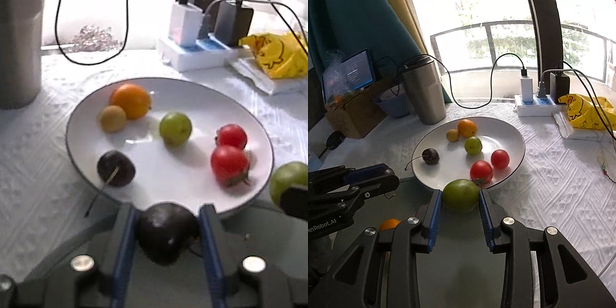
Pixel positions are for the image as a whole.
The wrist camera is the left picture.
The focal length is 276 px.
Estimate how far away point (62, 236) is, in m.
0.174
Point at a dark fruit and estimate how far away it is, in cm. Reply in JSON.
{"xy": [166, 232], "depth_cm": 10.7}
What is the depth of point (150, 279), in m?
0.161
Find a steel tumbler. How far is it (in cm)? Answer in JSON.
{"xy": [4, 25], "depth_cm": 19.8}
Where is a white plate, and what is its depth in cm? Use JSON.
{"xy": [255, 126], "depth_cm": 25.4}
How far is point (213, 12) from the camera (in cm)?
40.8
